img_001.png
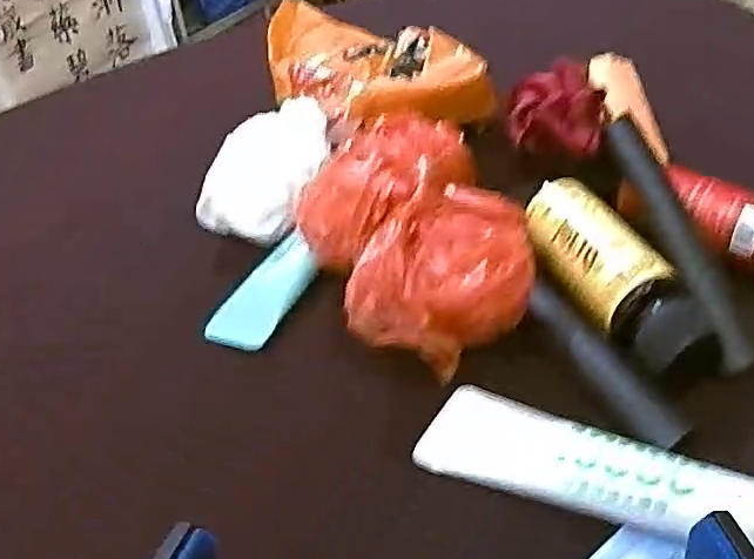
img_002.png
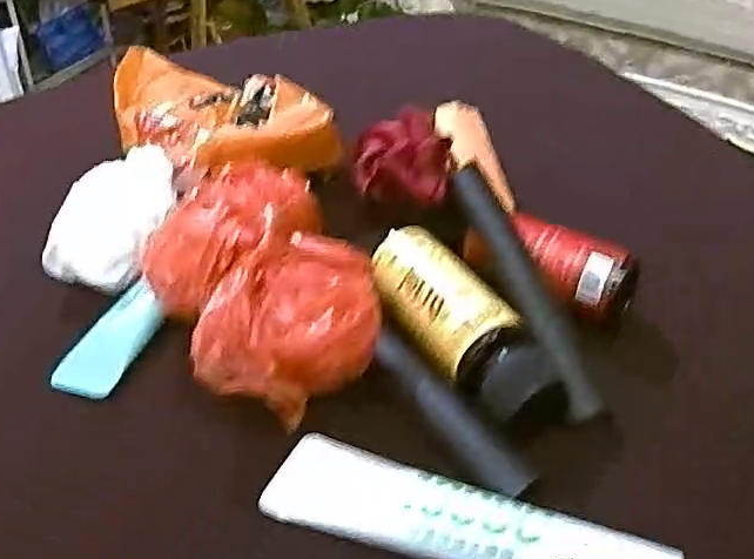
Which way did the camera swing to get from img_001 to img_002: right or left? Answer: Right.
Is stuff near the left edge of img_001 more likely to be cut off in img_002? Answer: Yes.
